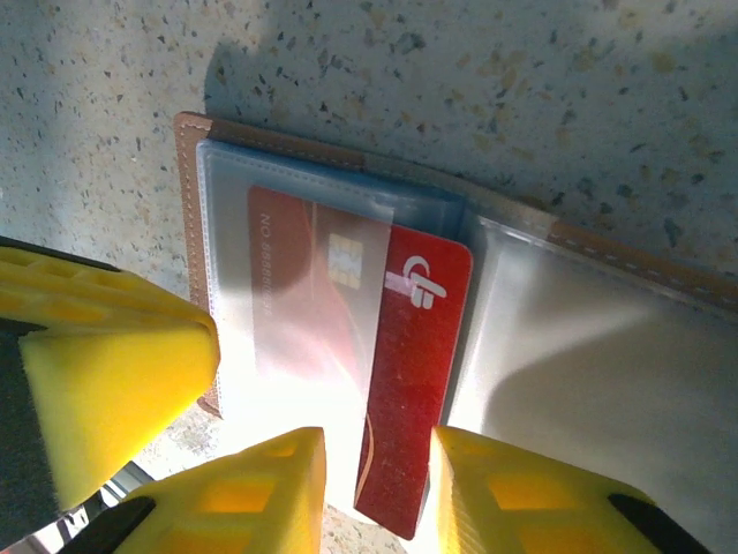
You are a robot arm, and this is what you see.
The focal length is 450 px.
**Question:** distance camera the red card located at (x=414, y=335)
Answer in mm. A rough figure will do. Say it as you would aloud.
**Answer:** ninety-two millimetres

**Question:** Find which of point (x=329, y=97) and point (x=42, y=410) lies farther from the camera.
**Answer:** point (x=329, y=97)

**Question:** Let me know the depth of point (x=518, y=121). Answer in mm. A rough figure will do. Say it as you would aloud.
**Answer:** seventy-nine millimetres

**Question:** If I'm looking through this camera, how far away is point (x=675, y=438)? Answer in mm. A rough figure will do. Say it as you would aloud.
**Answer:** seventy-eight millimetres

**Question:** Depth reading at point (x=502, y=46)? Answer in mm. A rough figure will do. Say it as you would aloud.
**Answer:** seventy-six millimetres

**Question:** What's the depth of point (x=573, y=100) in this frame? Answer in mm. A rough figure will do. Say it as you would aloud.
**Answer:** seventy-three millimetres

